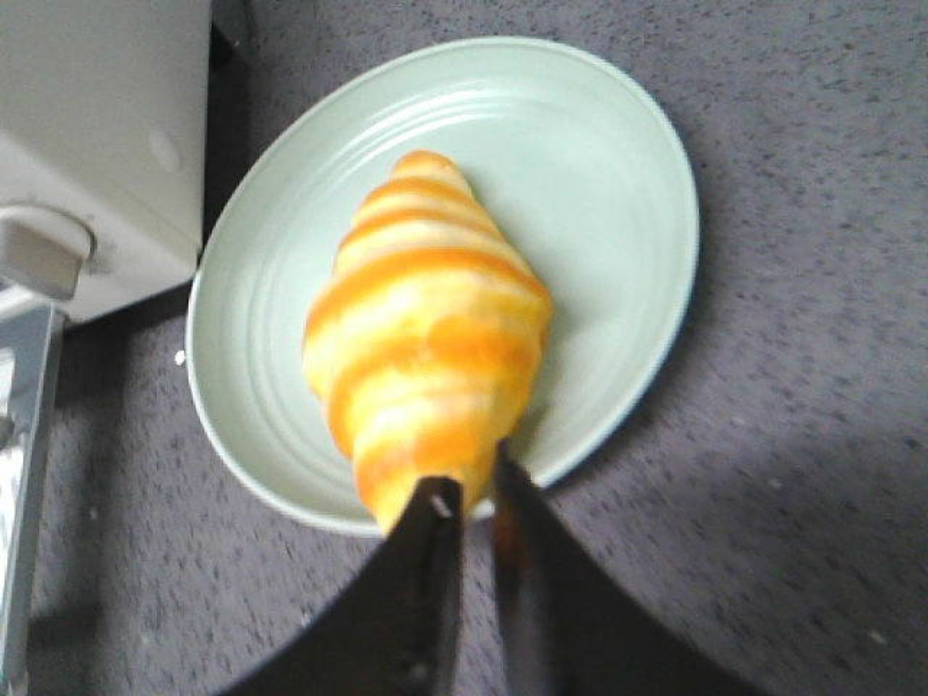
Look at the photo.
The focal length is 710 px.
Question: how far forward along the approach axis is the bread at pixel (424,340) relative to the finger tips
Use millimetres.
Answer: 87 millimeters.

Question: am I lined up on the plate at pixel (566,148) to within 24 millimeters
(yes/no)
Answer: No.

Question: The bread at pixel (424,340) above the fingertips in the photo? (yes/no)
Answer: Yes.

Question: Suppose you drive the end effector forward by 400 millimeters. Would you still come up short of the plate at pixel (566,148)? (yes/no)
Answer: No.

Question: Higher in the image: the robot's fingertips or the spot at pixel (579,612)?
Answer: The robot's fingertips.

